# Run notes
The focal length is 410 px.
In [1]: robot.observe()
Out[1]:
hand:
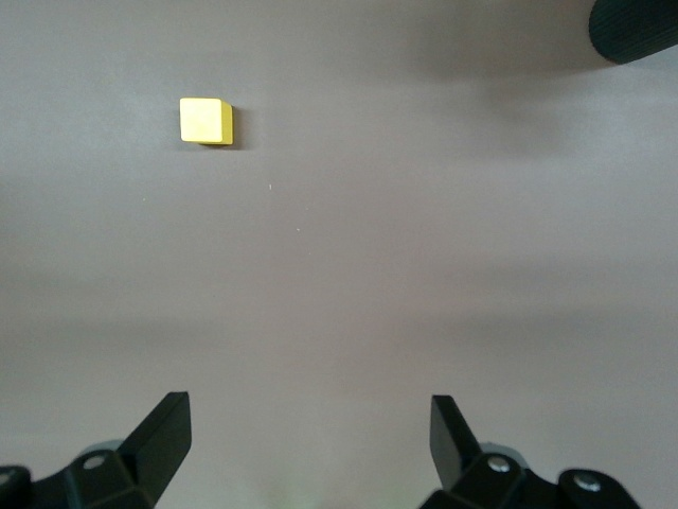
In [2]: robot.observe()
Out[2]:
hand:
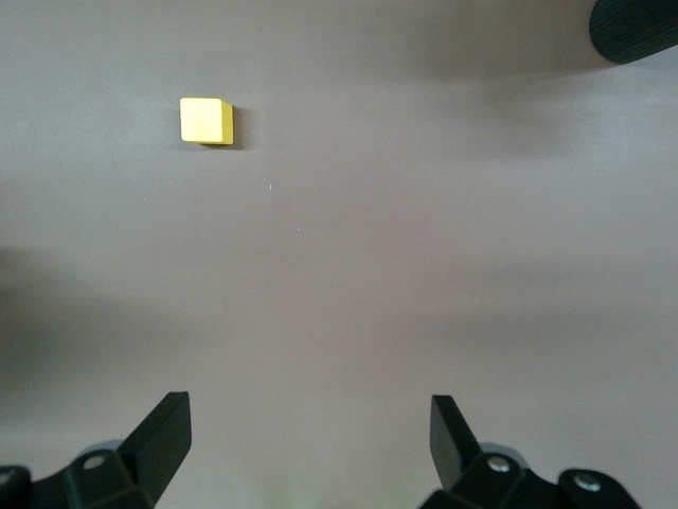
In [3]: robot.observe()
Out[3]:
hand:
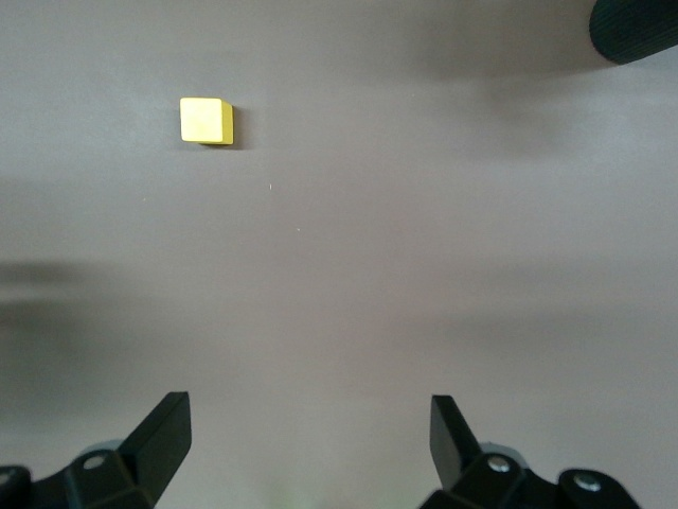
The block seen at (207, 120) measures 6 centimetres across.
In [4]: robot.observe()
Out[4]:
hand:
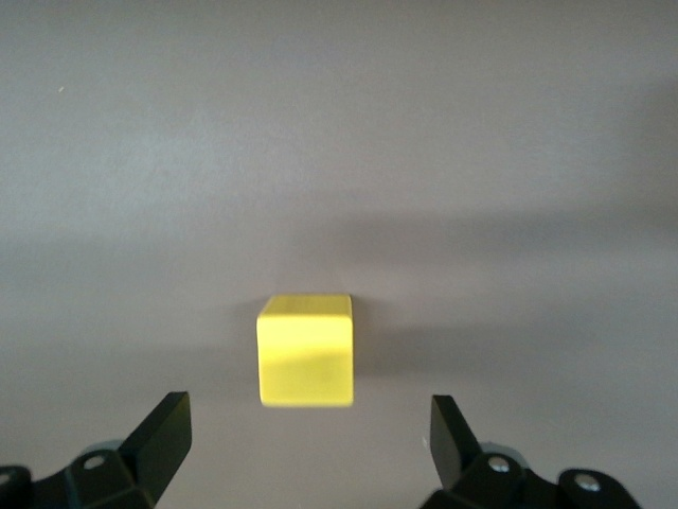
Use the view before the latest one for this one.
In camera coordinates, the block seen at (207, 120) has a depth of 49 centimetres.
